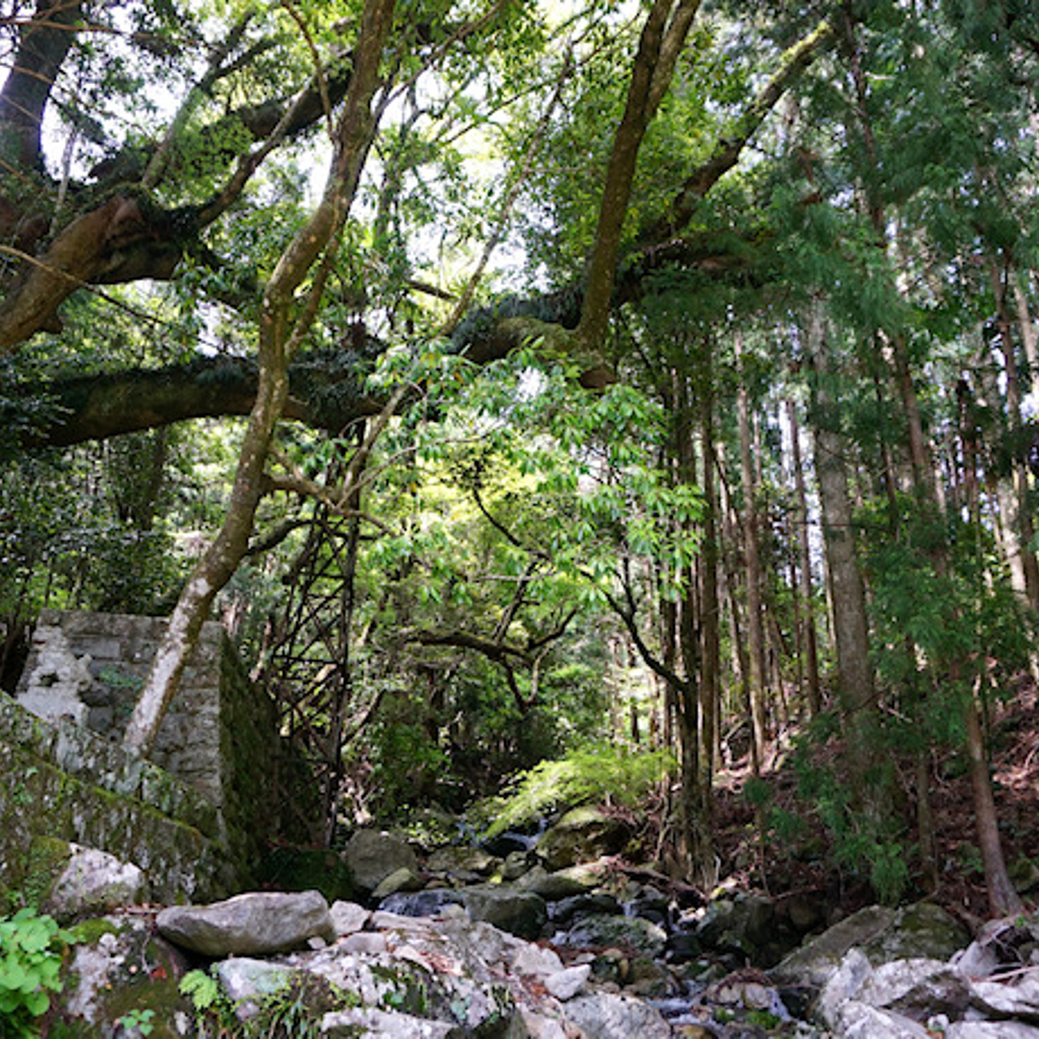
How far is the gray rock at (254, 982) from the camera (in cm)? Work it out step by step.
Endpoints: (219, 982), (294, 970)
Actual span: about 25.0 cm
Span in the image = sqrt((294 - 219)^2 + (982 - 970)^2) = 76 px
Focal length: about 830 px
Depth = focal length * actual span / span in the image = 830 * 25.0 / 76 = 273.0 cm
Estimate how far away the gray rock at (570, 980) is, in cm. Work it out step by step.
Endpoints: (546, 991), (591, 971)
Actual span: about 25.4 cm
Span in the image = sqrt((591 - 546)^2 + (991 - 971)^2) = 49 px
Depth = focal length * actual span / span in the image = 830 * 25.4 / 49 = 430.2 cm
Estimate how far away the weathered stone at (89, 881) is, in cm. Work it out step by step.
Endpoints: (51, 886), (145, 886)
Actual span: about 33.1 cm
Span in the image = 145 - 51 = 94 px
Depth = focal length * actual span / span in the image = 830 * 33.1 / 94 = 292.3 cm
